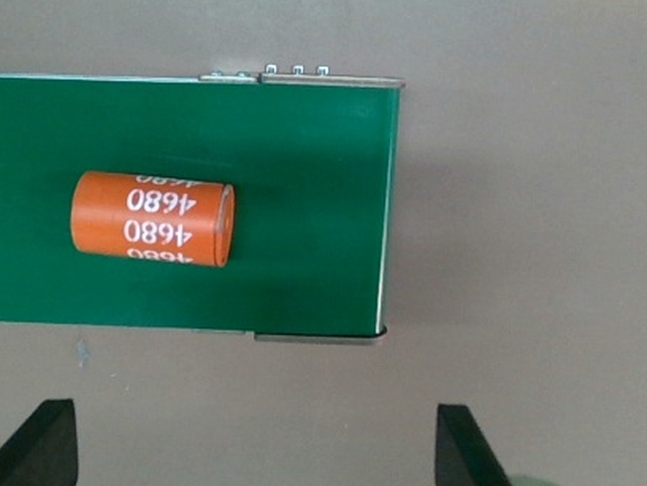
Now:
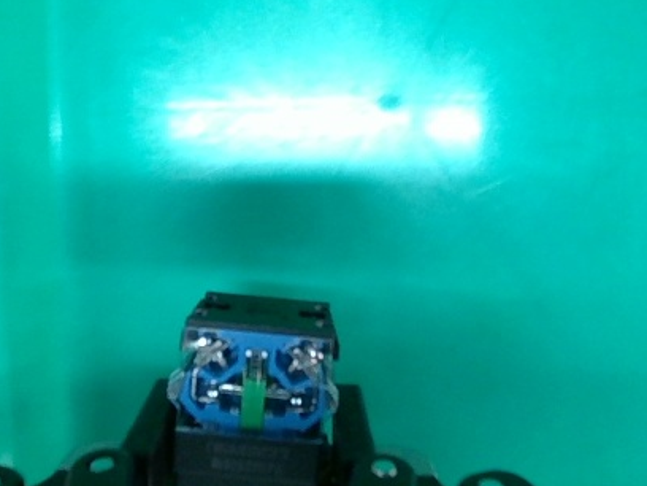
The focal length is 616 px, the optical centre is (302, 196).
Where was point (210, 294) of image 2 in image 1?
out of view
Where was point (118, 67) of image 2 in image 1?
out of view
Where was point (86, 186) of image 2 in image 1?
out of view
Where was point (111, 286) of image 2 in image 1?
out of view
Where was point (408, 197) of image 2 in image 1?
out of view
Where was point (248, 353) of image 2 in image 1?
out of view
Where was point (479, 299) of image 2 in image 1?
out of view
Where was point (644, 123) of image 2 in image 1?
out of view
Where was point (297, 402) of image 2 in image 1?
out of view
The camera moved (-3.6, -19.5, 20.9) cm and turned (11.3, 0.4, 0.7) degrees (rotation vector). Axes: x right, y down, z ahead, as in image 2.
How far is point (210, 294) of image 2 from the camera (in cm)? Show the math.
Match in image 1: out of view, so can't triangulate
Estimated depth ≈ 15.3 cm
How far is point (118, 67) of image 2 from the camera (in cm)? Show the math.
Match in image 1: out of view, so can't triangulate
Estimated depth ≈ 19.1 cm
